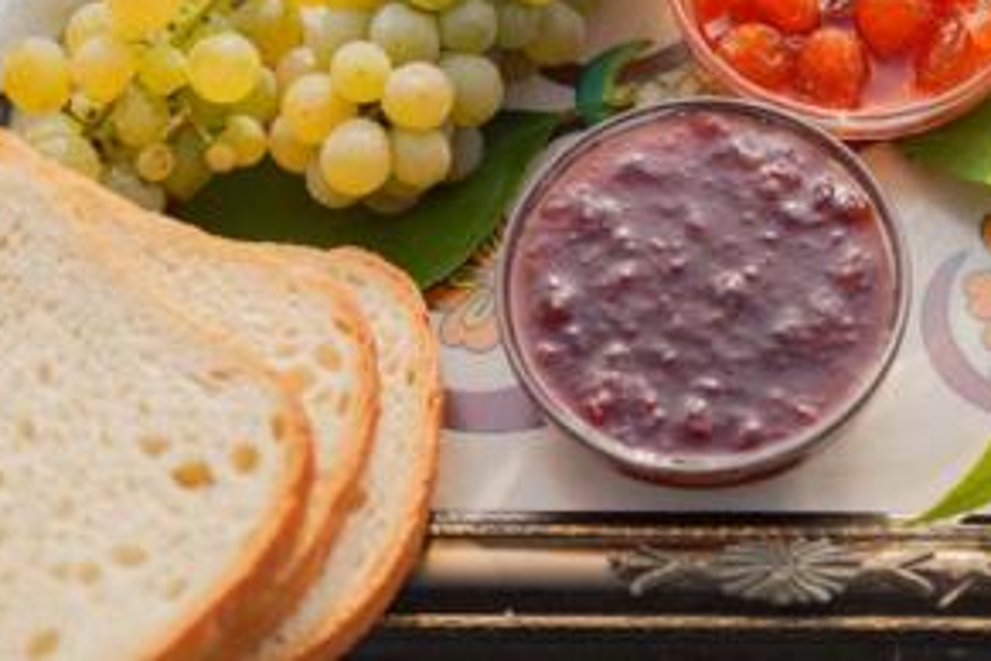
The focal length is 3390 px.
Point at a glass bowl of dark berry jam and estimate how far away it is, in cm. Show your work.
Pixel: (703, 291)
Edges: (502, 318), (904, 260)
Span in the image = √((904 - 502)² + (318 - 260)²) = 406 px
Real span ≈ 9.6 cm
Depth = focal length · real span / span in the image = 3390 · 9.6 / 406 = 80.2 cm
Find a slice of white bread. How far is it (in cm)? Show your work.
Pixel: (267, 328)
Edges: (1, 131), (349, 505)
Span in the image = √((349 - 1)² + (505 - 131)²) = 511 px
Real span ≈ 12.3 cm
Depth = focal length · real span / span in the image = 3390 · 12.3 / 511 = 81.6 cm
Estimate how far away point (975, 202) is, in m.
0.865
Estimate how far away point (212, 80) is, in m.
0.826
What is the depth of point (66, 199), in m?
0.819
